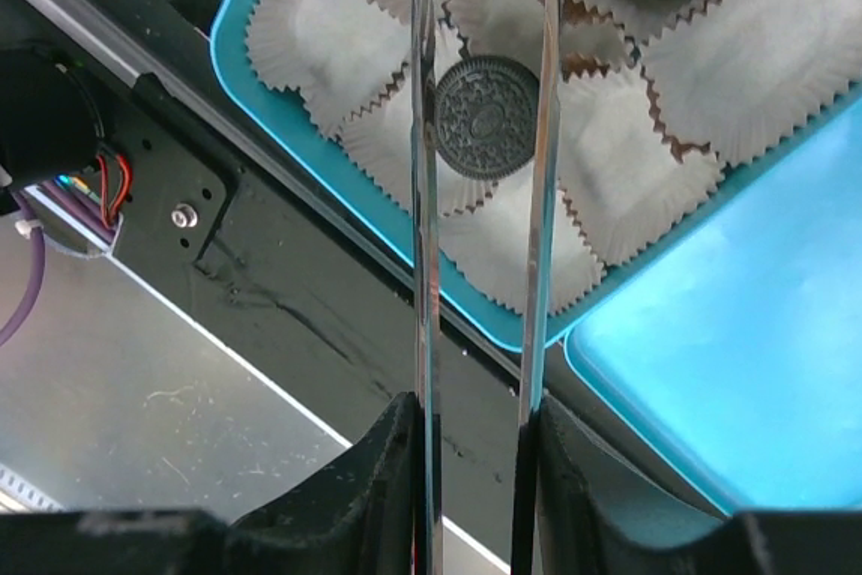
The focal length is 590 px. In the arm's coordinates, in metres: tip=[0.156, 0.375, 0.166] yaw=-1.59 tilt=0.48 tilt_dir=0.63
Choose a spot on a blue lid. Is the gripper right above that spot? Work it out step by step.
Blue lid: at (778, 353)
Spot straight below the gripper: (569, 242)
Error right in the image ≈ 0.100 m
Error up in the image ≈ -0.057 m
Image right, in the arm's axes = (cos(yaw), sin(yaw)) = (cos(-1.59), sin(-1.59)) = (-0.019, -1.000)
Image up, in the arm's axes = (-sin(yaw), cos(yaw)) = (1.000, -0.019)
Move = error right * image right + error up * image up = 0.100 * (-0.019, -1.000) + (-0.057) * (1.000, -0.019) = (-0.059, -0.099) m
Goal = tip + move = (0.156, 0.375) + (-0.059, -0.099) = (0.097, 0.276) m
Distance to move = sqrt((-0.059)^2 + (-0.099)^2) = 0.115 m
Lined up (within 0.02 m)? 0.115 >= 0.02, so no
